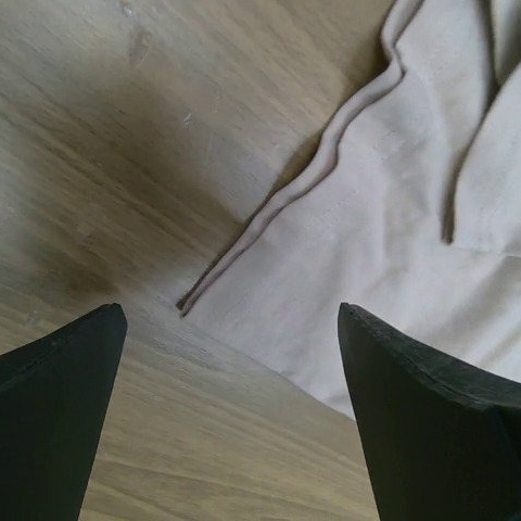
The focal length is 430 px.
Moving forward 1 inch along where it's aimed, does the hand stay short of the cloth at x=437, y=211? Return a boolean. True
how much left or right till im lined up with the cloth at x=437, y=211 The lateral offset of the cloth at x=437, y=211 from the gripper fingertips is 9.0 centimeters to the right.
